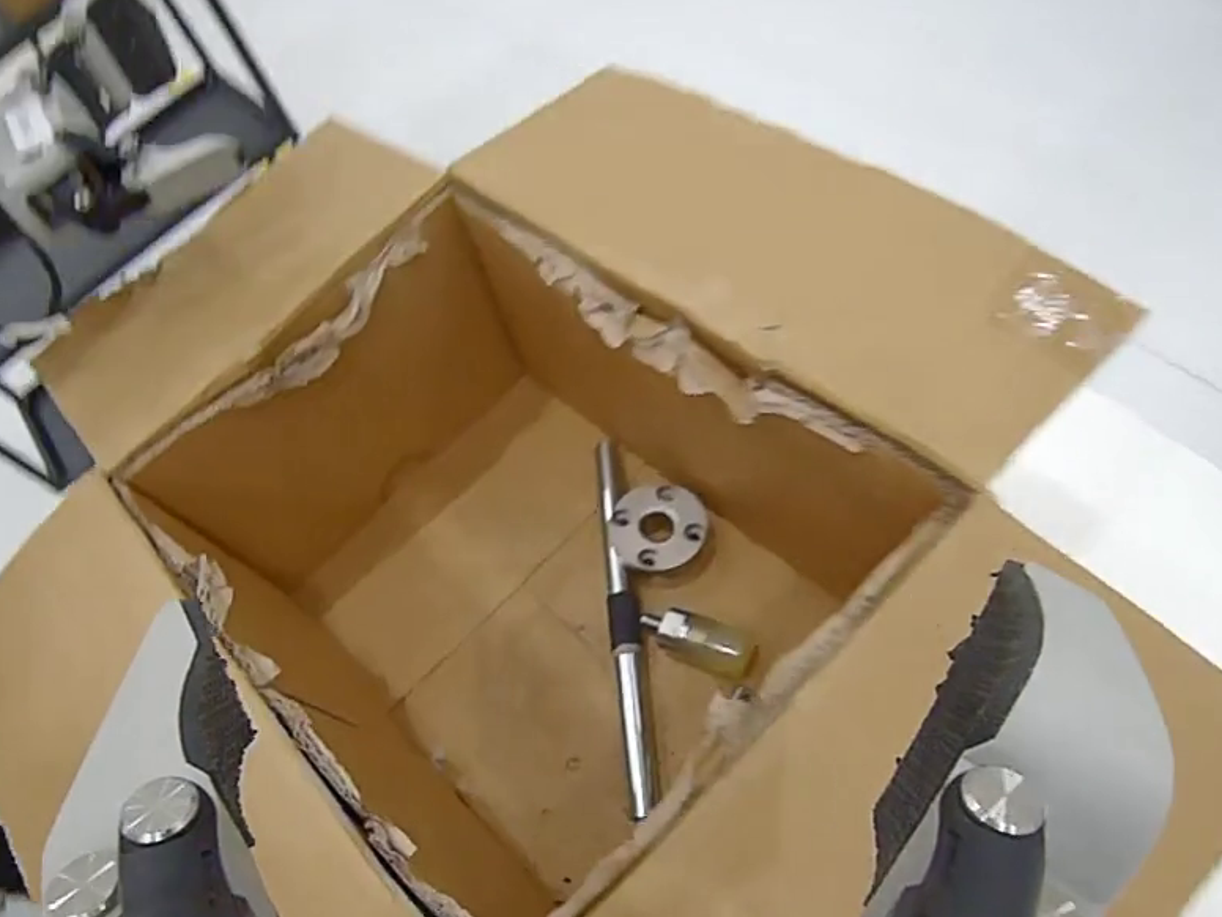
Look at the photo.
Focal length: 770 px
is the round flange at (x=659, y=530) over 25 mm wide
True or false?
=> True.
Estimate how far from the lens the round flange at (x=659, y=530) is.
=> 448 mm.
